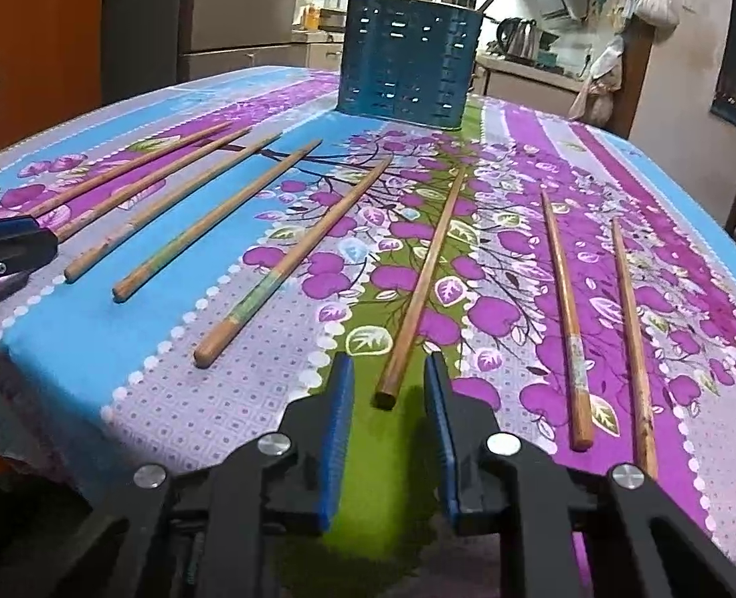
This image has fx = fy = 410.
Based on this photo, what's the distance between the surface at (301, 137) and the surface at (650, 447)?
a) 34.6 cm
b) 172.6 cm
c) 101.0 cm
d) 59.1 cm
a)
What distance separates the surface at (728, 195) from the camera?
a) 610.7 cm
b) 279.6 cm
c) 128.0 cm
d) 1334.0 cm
c)
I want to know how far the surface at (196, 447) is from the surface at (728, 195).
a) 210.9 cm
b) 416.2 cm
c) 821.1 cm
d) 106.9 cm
a)
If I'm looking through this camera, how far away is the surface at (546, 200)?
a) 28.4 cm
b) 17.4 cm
a)
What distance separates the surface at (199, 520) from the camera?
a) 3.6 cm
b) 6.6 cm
b)
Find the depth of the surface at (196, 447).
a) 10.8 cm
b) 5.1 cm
a)
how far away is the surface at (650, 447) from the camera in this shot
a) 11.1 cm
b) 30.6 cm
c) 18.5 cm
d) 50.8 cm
a)
